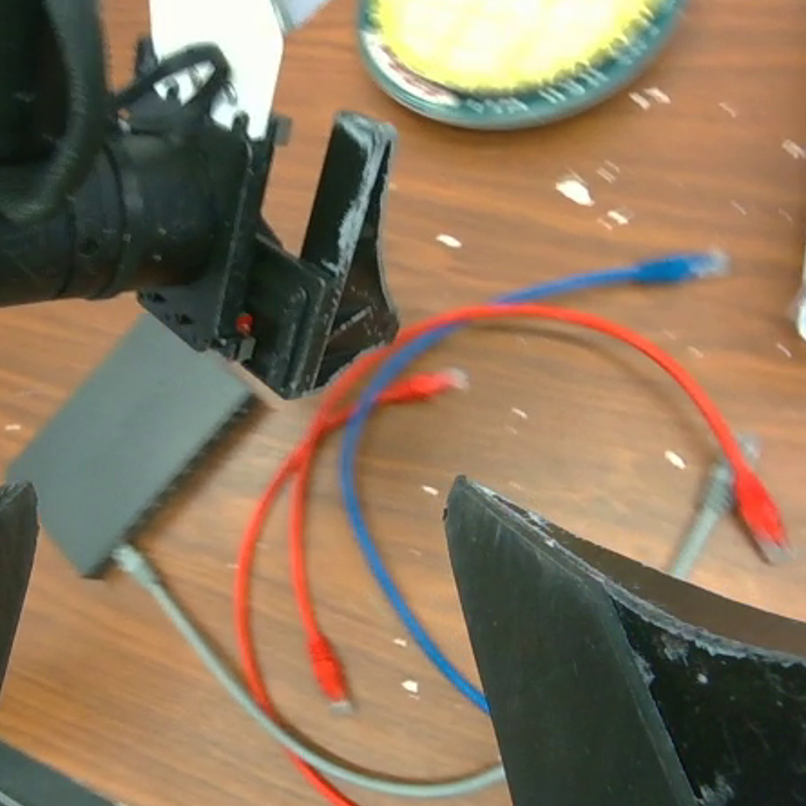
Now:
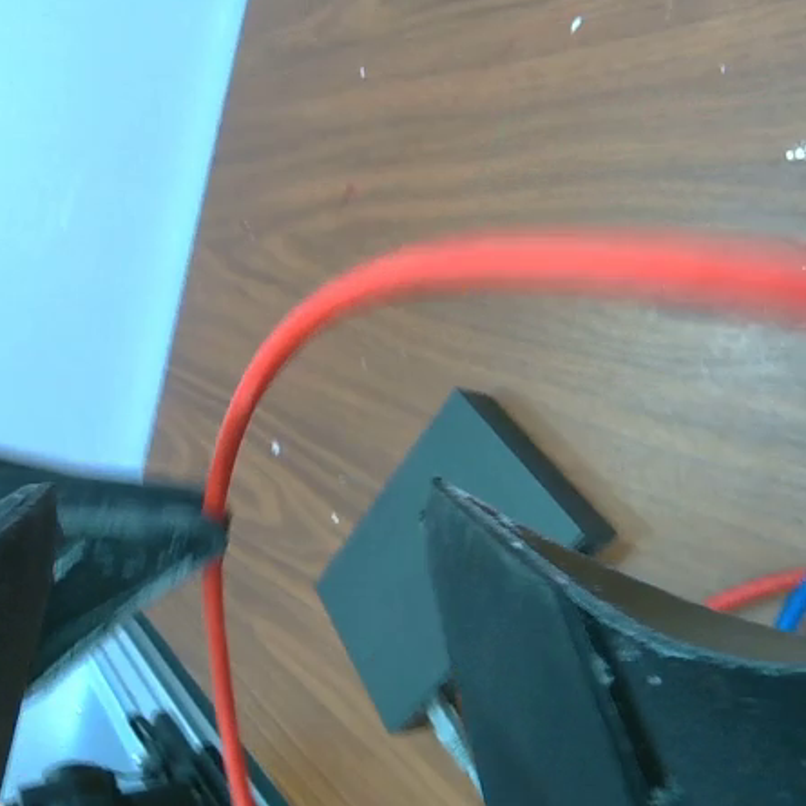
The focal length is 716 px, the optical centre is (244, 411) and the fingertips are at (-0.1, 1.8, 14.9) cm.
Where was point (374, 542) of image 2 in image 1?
[69, 427]
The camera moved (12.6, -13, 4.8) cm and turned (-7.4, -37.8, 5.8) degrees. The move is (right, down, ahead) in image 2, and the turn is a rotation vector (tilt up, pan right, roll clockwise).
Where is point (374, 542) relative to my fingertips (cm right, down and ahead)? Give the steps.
Match in image 1: (69, 427)
Lens distortion: small
Corrected for the turn = (69, 427) rotated by (7.4, 37.8, -5.8) degrees = (562, 322)
Parallax in y = 322 - 542 = -220 px
Pixels from centre = 322 - 411 = -89 px
Depth = (focal length × move down - pixels from centre × move ahead) / parallax = (716 × (-13) - (-89) × 4.8) / (-220) = (-9308 - (-427.2)) / (-220) = -8880.8 / (-220) = 40.4 cm
Right of the camera = (x - centre x) × depth / focal length = (374 - 244) × 40.4 / 716 = 7.3 cm
Down from the camera = (y - centre y) × depth / focal length = (542 - 411) × 40.4 / 716 = 7.4 cm
Offset = (right, down, depth) - fingertips = (7.3, 7.4, 40.4) - (-0.1, 1.8, 14.9) = (7.4, 5.6, 25.5) cm
Would closing now pinch that exact spot? no
